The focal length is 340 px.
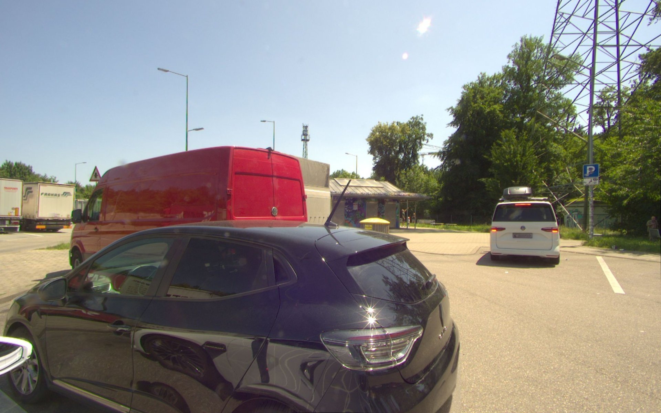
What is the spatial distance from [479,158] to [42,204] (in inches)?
2011

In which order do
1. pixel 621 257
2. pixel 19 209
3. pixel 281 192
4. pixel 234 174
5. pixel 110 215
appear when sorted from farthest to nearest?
pixel 19 209
pixel 621 257
pixel 110 215
pixel 281 192
pixel 234 174

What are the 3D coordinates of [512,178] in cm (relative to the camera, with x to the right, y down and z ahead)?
(1674, -307, 3125)

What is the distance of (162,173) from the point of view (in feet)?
19.6

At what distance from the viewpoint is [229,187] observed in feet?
16.1

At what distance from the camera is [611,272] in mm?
8774

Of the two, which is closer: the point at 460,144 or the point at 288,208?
the point at 288,208

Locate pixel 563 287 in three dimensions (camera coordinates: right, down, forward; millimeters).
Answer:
(4836, 1483, 7022)

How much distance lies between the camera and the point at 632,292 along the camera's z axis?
6.56 metres

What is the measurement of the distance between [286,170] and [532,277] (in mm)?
6438

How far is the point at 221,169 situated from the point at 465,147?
50573 millimetres

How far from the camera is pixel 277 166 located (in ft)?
18.6

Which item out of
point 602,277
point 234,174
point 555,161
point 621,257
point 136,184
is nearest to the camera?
point 234,174

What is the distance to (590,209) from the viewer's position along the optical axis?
115ft

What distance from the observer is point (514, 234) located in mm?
10049

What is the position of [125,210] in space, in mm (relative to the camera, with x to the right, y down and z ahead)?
(-4018, -41, 6620)

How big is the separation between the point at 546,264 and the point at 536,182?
23.6 meters

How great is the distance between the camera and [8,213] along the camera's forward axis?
81.8 ft

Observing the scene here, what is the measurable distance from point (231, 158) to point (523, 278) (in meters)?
7.07

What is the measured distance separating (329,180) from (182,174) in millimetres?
4774

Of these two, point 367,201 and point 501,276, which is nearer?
point 501,276

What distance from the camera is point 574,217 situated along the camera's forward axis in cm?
3743

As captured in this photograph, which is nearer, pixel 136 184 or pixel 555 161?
pixel 136 184
